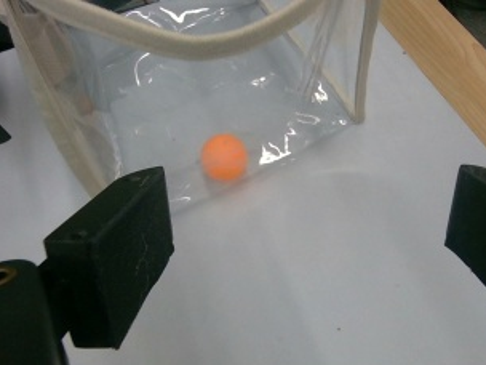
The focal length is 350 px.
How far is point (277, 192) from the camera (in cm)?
31.4
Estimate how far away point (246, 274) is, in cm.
28.6
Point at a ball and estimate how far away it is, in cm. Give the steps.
Location: (224, 157)
Edges: (223, 133), (223, 184)
Span in pixels = 184 − 133 = 51 px
Real span ≈ 4.8 cm
Depth = focal length × real span ÷ span in pixels = 350 × 4.8 ÷ 51 = 32.9 cm
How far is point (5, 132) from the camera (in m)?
0.266
